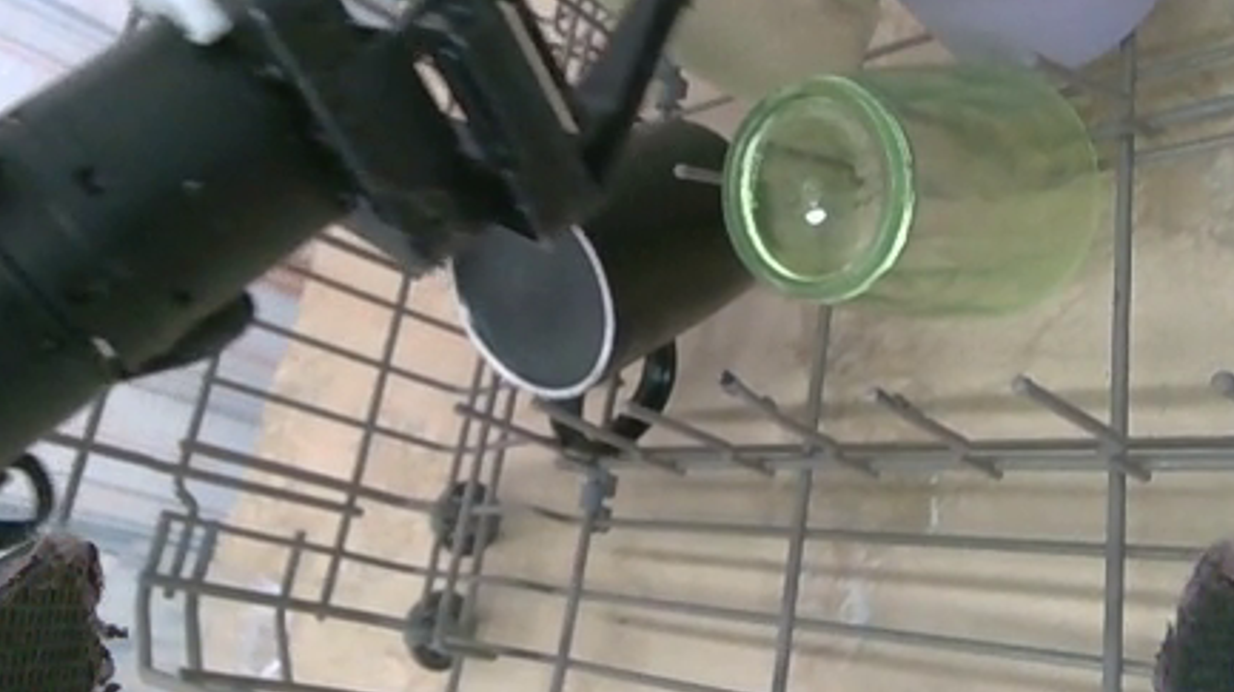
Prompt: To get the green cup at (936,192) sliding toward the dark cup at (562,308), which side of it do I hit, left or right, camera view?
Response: right

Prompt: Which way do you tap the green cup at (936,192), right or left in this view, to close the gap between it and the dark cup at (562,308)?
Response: left

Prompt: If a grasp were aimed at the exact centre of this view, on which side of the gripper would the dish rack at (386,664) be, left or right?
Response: left

